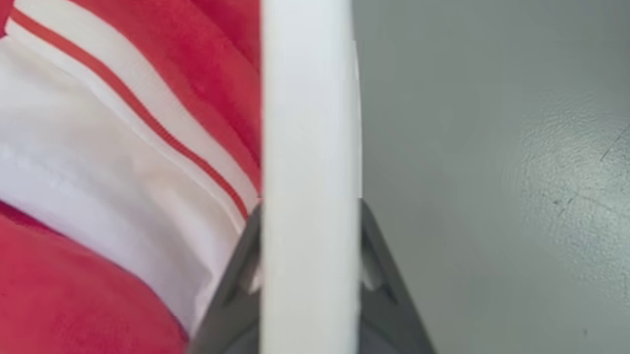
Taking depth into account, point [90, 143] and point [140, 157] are 1.5 cm apart.
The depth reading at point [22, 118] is 16.2 cm.
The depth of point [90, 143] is 16.6 cm.
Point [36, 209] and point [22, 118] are 2.6 cm apart.
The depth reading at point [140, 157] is 16.8 cm.
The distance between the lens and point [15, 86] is 16.4 cm.
